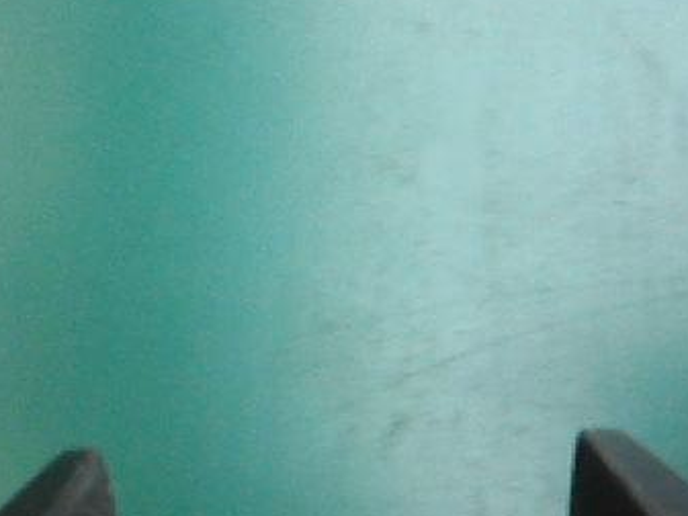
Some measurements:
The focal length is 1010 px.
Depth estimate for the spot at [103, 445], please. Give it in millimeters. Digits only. 303
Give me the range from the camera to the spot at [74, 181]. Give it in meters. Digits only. 0.324
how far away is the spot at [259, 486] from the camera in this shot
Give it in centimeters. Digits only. 30.2
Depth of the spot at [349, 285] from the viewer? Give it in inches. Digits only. 12.5
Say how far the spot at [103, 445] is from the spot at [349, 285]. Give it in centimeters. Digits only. 8.9
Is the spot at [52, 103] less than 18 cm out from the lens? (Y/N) N.
